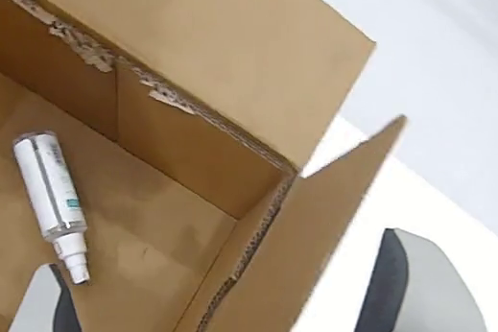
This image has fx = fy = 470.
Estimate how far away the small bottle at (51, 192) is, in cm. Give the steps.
Actual size ≈ 13.8 cm
Endpoints: (31, 133), (83, 282)
Size in the image = √((83 - 31)² + (282 - 133)²) = 158 px
Distance = focal length · actual size / size in the image = 470 · 13.8 / 158 = 41.1 cm
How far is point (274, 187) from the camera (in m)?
0.352
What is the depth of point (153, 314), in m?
0.441
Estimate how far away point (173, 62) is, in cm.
31.5
